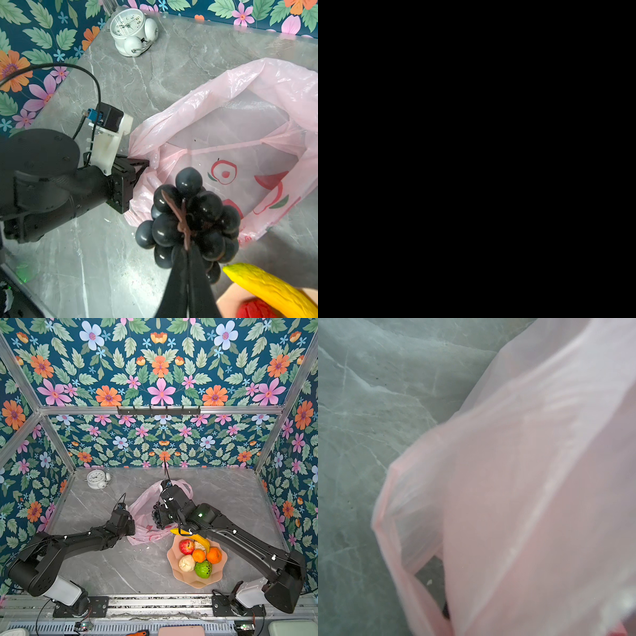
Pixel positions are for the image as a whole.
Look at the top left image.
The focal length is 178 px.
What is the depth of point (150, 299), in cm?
30.5
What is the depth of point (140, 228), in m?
0.113
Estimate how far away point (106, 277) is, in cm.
33.0
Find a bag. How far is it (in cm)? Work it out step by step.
Position in the image: (306, 110)
Endpoints: (189, 93), (290, 208)
Size in the image = sqrt((290 - 189)^2 + (208 - 93)^2) = 153 px
Physical size: about 21.8 cm
Depth = focal length * physical size / size in the image = 178 * 21.8 / 153 = 25.4 cm
